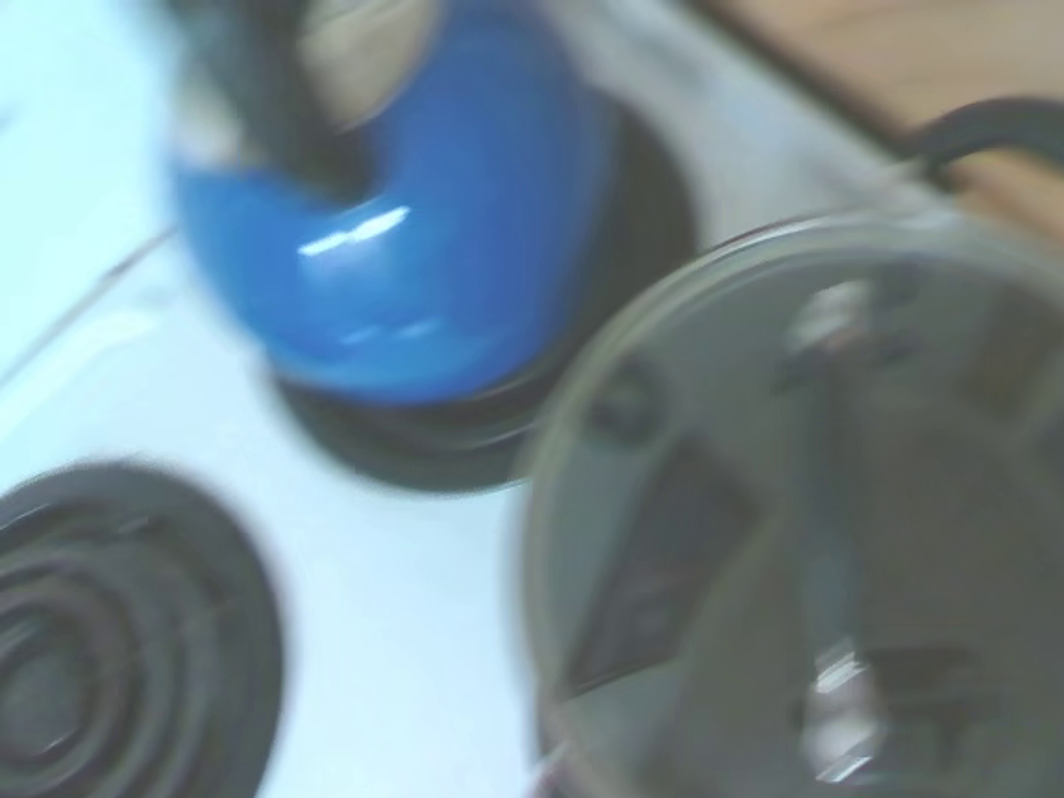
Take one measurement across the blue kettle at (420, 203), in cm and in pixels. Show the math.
Actual size ≈ 14.0 cm
Opposite edges: (178, 203), (600, 203)
Size in pixels = 600 − 178 = 422 px
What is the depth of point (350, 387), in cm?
38.6
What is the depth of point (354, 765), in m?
0.41
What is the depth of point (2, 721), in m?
0.43
